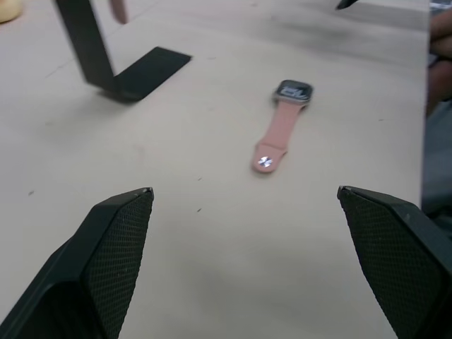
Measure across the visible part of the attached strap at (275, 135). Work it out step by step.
Real span ≈ 2.1 cm
Opposite edges: (267, 131), (288, 141)
Apparent span = √((288 − 267)² + (141 − 131)²) = 23 px
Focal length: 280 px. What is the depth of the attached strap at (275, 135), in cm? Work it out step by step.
Distance from the camera = focal length × real span ÷ apparent span = 280 × 2.1 ÷ 23 = 25.6 cm
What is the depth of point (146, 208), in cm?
9.7
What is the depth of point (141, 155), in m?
0.241
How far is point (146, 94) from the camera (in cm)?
29.5
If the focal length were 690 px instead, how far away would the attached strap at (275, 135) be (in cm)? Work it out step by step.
Distance from the camera = focal length × real span ÷ apparent span = 690 × 2.1 ÷ 23 = 63.0 cm
